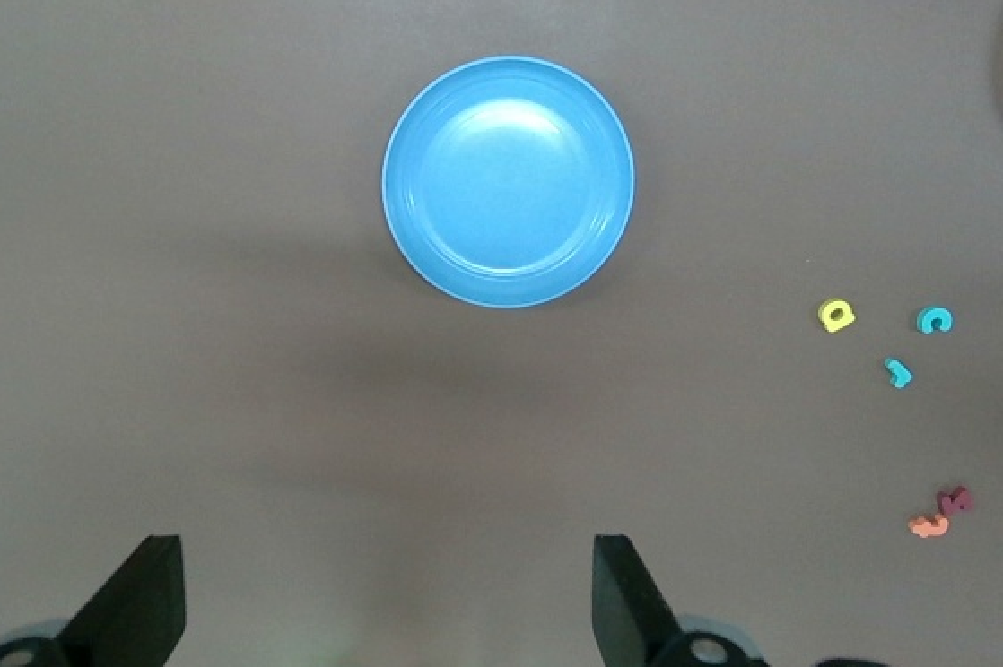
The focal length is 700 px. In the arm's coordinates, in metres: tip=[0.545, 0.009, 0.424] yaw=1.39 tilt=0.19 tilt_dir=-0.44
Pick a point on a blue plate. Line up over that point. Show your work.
Blue plate: at (506, 176)
Where the gripper would land: (446, 222)
Error right in the image ≈ 0.048 m
Error up in the image ≈ 0.036 m
Image right, in the arm's axes = (cos(yaw), sin(yaw)) = (cos(1.39), sin(1.39)) = (0.180, 0.984)
Image up, in the arm's axes = (-sin(yaw), cos(yaw)) = (-0.984, 0.180)
Move = error right · image right + error up · image up = 0.048 · (0.180, 0.984) + 0.036 · (-0.984, 0.180) = (-0.027, 0.054) m
New position = tip + move = (0.545, 0.009) + (-0.027, 0.054) = (0.518, 0.063) m
Length of the move = √((-0.027)² + 0.054²) = 0.060 m
Lined up already (within 0.02 m)? 0.060 ≥ 0.02, so no
